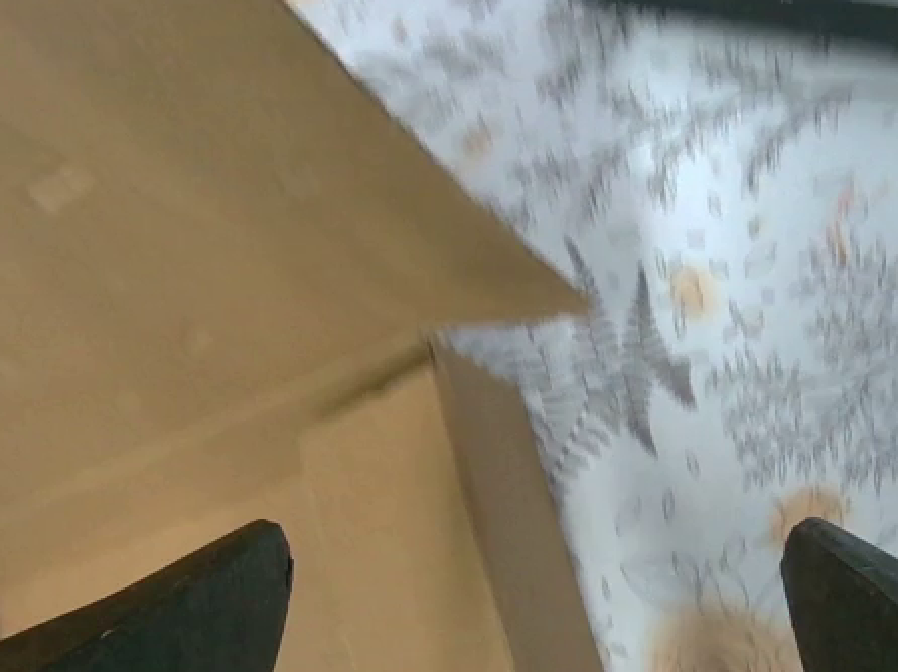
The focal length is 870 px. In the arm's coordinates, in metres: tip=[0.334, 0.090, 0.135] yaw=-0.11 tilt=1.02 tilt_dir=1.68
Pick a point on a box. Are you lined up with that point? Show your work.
Box: pixel (83, 252)
Going straight down, the gripper lands at: (681, 531)
Gap right in the picture ≈ -0.076 m
Gap up in the picture ≈ 0.051 m
Picture right, in the arm's axes = (cos(yaw), sin(yaw)) = (cos(-0.11), sin(-0.11)) = (0.994, -0.110)
Picture up, in the arm's axes = (-sin(yaw), cos(yaw)) = (0.110, 0.994)
Move = gap right × picture right + gap up × picture up = -0.076 × (0.994, -0.110) + 0.051 × (0.110, 0.994) = (-0.070, 0.059) m
Target = tip + move = (0.334, 0.090) + (-0.070, 0.059) = (0.264, 0.149) m
Distance to move = √((-0.070)² + 0.059²) = 0.092 m
Lined up (within 0.02 m)? 0.092 ≥ 0.02, so no
